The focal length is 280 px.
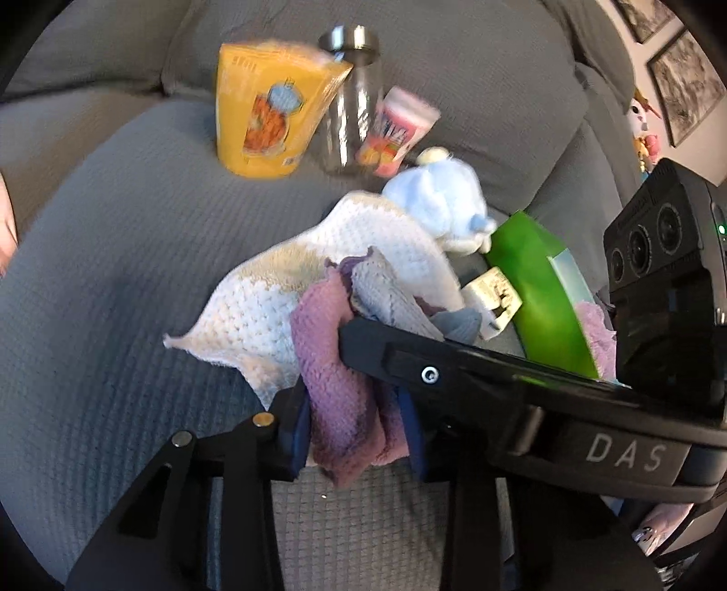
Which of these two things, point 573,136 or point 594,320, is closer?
point 594,320

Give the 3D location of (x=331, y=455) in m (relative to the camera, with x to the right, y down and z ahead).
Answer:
(-0.013, 0.064, 0.100)

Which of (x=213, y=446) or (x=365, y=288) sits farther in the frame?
(x=365, y=288)

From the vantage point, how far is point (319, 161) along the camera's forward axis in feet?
0.91

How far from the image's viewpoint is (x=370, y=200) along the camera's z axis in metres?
0.21

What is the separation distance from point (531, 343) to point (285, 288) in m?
0.26

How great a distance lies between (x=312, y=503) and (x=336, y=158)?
11.87 inches

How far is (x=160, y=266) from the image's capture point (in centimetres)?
14.2

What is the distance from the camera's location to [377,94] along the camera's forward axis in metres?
0.24

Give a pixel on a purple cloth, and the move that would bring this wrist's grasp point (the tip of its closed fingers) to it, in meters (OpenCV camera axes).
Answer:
(339,387), offset (-0.008, -0.002, -0.033)

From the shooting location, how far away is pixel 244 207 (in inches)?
7.86

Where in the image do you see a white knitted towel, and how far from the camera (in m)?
[255, 314], 0.131 m

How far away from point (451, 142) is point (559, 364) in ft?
1.04

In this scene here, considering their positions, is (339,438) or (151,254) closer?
(339,438)

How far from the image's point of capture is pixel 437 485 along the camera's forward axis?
0.15m

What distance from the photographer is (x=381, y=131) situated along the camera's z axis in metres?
0.27

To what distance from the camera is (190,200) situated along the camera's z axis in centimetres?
17.9

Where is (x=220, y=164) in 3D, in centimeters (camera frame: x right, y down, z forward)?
(-13.4, -12.5, 21.5)

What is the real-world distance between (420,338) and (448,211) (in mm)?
167
